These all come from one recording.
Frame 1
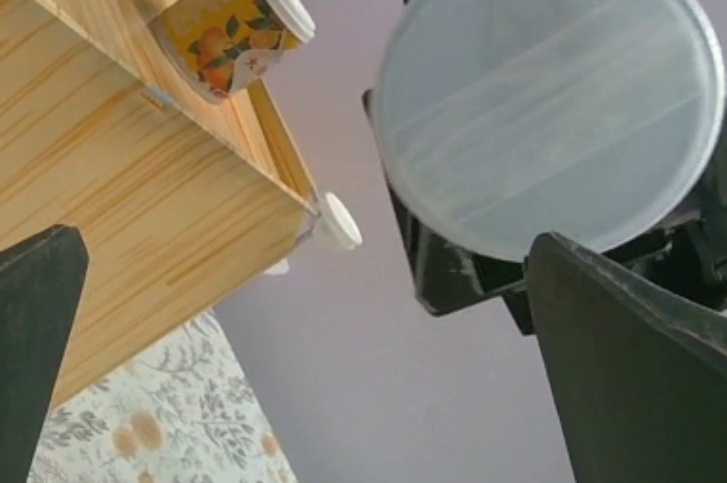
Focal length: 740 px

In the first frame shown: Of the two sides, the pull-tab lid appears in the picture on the right.
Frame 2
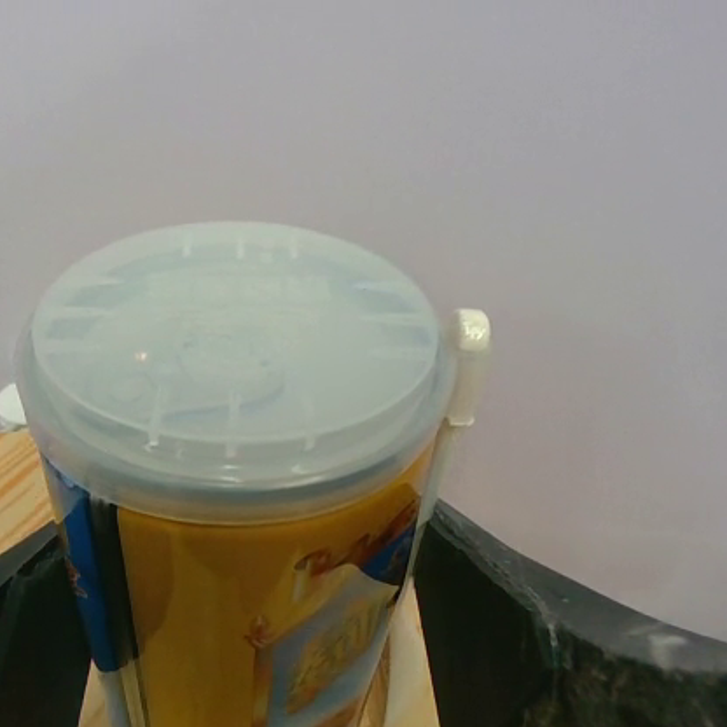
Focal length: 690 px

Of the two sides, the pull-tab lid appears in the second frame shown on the left.
